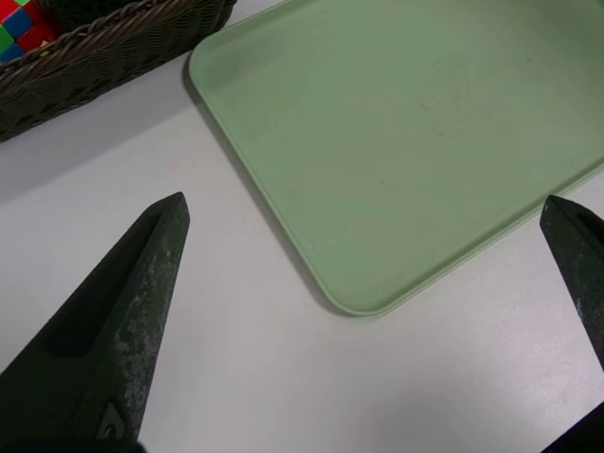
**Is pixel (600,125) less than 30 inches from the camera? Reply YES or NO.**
YES.

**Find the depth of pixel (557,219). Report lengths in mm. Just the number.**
114

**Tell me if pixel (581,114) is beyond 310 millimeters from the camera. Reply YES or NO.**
YES.

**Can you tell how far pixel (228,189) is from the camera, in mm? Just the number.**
381

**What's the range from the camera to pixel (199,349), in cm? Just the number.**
34.6

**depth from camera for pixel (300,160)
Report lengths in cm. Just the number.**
38.4

